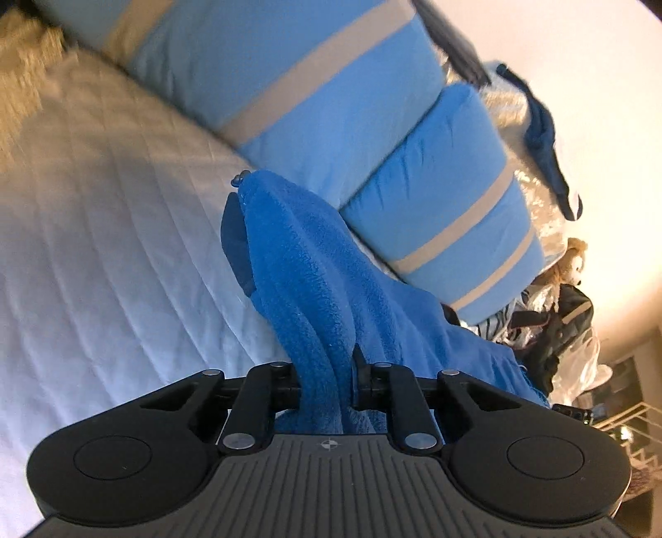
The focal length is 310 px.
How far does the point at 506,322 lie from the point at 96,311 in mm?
775

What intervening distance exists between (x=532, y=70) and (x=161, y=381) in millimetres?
926

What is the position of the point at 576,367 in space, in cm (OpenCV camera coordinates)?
(84.2, 30.2, 75.7)

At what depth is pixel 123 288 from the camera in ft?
0.67

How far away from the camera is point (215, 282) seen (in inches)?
11.02

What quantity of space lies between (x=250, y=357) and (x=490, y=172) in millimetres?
468

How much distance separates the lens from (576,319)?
77.0 cm

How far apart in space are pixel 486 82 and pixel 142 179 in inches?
22.95

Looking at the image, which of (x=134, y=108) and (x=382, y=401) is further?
(x=134, y=108)

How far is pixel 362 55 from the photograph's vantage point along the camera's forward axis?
0.31m

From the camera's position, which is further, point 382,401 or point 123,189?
point 123,189

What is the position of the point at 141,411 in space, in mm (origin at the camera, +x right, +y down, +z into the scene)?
(-48, 34, 62)

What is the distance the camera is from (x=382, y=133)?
0.38 meters

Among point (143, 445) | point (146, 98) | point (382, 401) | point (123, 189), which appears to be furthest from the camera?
point (146, 98)

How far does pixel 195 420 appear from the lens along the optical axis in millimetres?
66

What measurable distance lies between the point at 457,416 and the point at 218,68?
405 mm

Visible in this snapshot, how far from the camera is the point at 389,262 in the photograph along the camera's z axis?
54.5 cm

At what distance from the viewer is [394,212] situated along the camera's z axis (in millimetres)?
481

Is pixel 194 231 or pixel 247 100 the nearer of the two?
pixel 194 231

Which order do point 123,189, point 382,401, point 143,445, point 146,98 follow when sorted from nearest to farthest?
point 143,445, point 382,401, point 123,189, point 146,98

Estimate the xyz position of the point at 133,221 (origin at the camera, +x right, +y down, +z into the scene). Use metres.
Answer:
(-0.176, -0.051, 0.231)

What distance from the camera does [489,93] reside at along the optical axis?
1.455 feet

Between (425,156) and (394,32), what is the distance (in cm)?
19.5
